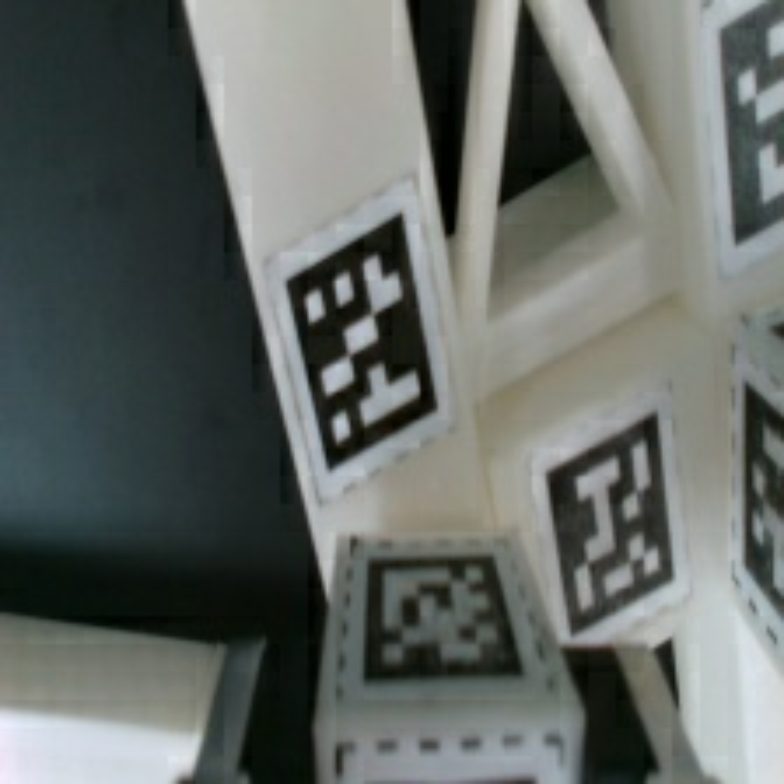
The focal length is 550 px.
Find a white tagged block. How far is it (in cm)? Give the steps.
Position in the image: (358, 330)
Edges: (285, 356), (440, 326)
Apparent size = √((440 − 285)² + (356 − 326)²) = 158 px
Physical size ≈ 2.6 cm
Distance = focal length × physical size ÷ apparent size = 550 × 2.6 ÷ 158 = 9.1 cm
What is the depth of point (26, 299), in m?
0.184
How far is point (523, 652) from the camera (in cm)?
6.7
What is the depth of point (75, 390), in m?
0.191
